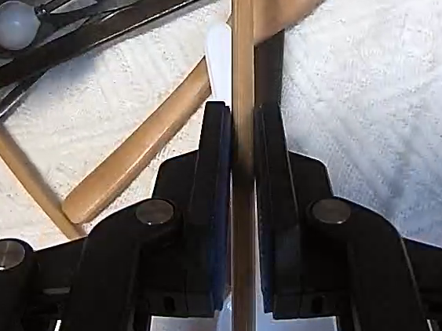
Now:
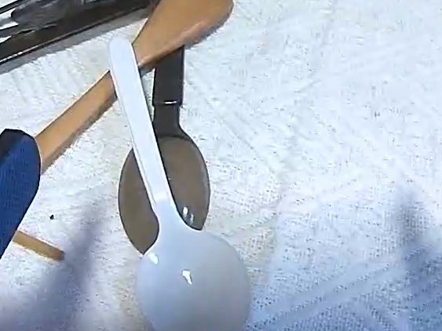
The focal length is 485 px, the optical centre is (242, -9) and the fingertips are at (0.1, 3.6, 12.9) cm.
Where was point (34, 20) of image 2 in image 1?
[114, 1]
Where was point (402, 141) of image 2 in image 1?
out of view
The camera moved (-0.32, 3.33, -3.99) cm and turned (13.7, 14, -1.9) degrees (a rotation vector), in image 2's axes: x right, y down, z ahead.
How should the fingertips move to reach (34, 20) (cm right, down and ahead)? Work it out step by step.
In image 1: (114, 1)
Lens distortion: significant, but it mostly cancels in the depth
Corrected for the turn = (114, 1) rotated by (-13.7, -14, 1.9) degrees = (-35, 121)
Disparity in y = 121 - 20 = 101 px
Pixels from centre = 121 - (-9) = 130 px
Depth = (focal length · move down - pixels from centre · move ahead) / disparity = (485 · 3.33 - 130 · (-3.99)) / 101 = (1615.05 - (-518.7)) / 101 = 2133.75 / 101 = 21.1 cm
Right of the camera ≈ -9.8 cm
Down from the camera ≈ 1.4 cm
Offset = (right, down, depth) - fingertips = (-9.8, 1.4, 21.1) - (0.1, 3.6, 12.9) = (-9.9, -2.2, 8.2) cm
Would closing now pinch that exact spot? no
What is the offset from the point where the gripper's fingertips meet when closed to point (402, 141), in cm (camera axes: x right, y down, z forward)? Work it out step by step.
In image 1: out of view, so can't triangulate
Depth ≈ 17.6 cm
Right of the camera ≈ 6.3 cm
Down from the camera ≈ 5.9 cm
Offset = (right, down, depth) - fingertips = (6.3, 5.9, 17.6) - (0.1, 3.6, 12.9) = (6.2, 2.3, 4.7) cm
Would closing now pinch that exact spot? no
